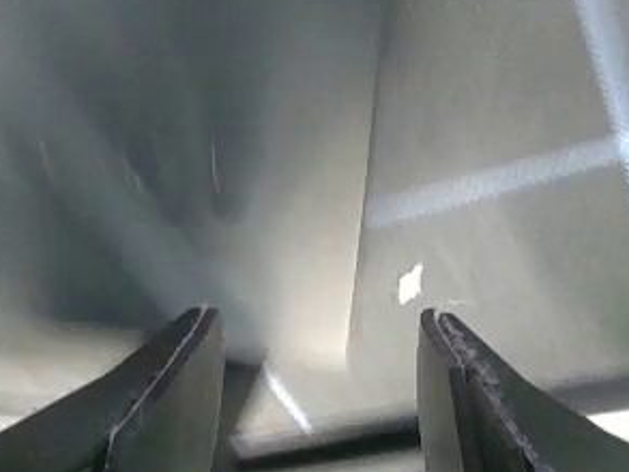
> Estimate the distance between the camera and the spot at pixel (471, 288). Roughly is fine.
0.20 metres
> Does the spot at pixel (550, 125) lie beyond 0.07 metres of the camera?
yes
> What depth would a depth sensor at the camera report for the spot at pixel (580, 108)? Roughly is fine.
0.16 metres
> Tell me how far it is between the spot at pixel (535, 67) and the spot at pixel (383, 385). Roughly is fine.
0.10 metres
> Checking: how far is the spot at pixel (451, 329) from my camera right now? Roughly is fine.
0.13 metres
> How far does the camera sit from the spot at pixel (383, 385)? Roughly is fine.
0.22 metres
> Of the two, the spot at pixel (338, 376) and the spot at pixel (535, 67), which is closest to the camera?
the spot at pixel (535, 67)
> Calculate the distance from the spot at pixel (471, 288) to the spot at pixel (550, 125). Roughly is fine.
0.05 metres
